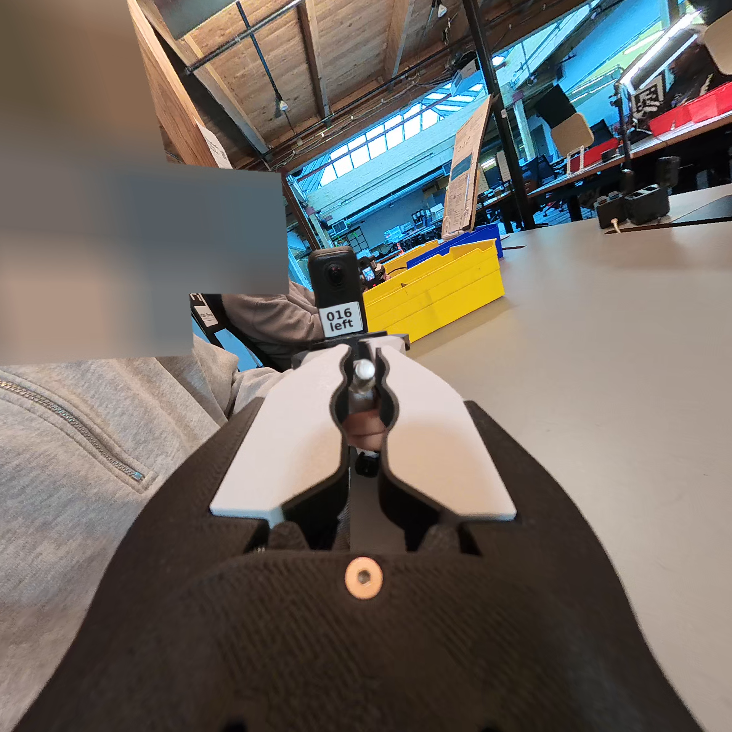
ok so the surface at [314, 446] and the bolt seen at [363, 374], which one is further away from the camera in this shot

Measured from the camera, the farther of the surface at [314, 446] and the bolt seen at [363, 374] is the bolt seen at [363, 374].

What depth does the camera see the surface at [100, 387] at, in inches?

Relative to the camera, the surface at [100, 387] sits at a depth of 9.1 inches.

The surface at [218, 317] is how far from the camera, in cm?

The surface at [218, 317] has a depth from the camera of 102.7 centimetres.

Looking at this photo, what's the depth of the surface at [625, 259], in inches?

The estimated depth of the surface at [625, 259] from the camera is 18.5 inches.

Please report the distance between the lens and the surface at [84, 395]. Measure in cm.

The surface at [84, 395] is at a depth of 22.0 centimetres.

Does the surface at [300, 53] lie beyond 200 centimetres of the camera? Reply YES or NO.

YES

